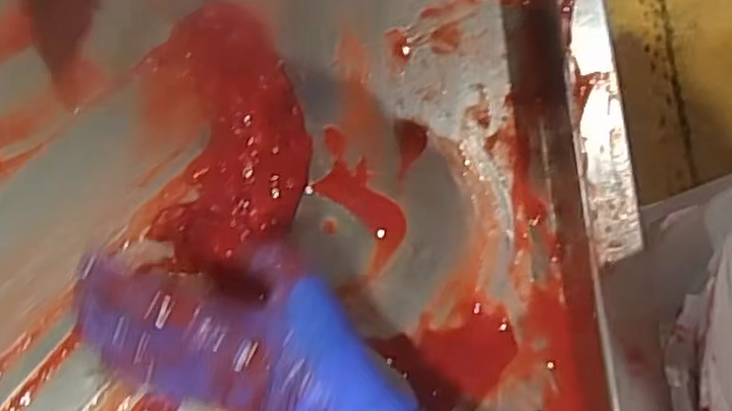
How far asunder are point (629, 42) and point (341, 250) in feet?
3.858

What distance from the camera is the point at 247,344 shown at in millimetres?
349

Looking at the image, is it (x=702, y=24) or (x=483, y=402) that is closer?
(x=483, y=402)

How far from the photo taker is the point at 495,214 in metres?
0.503

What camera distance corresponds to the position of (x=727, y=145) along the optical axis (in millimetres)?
1404

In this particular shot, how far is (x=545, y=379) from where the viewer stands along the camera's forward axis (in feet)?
1.552

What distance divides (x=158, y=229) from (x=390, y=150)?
18.3cm

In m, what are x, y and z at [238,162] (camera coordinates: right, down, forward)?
(-0.090, -0.031, 0.466)

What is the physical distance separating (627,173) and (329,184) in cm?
20.6

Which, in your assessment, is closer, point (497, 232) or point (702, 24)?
point (497, 232)

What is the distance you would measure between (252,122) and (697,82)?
1240mm

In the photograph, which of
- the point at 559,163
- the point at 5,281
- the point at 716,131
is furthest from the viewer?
the point at 716,131

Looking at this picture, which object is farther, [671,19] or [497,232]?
[671,19]

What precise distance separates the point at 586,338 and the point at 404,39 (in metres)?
0.258

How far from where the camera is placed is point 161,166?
0.488 metres

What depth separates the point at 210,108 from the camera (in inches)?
19.00

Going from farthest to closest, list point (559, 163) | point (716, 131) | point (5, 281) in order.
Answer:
1. point (716, 131)
2. point (559, 163)
3. point (5, 281)

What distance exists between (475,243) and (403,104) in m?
0.119

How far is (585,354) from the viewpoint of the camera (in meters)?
0.478

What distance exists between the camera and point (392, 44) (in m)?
0.530

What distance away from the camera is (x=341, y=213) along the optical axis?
1.601ft

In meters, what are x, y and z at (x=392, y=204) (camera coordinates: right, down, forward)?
(0.018, -0.001, 0.495)

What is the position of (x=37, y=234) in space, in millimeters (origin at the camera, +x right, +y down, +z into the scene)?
(-242, 22, 472)
